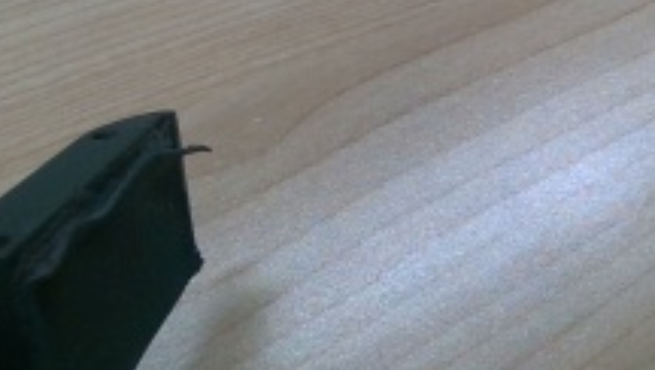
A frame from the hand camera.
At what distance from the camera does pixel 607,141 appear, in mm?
133 mm

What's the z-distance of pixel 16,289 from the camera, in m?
0.068 m

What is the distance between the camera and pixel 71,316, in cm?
7.5 cm

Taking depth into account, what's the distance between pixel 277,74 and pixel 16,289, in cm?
8.6 cm

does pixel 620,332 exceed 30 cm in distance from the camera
no

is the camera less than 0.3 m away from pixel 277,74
yes

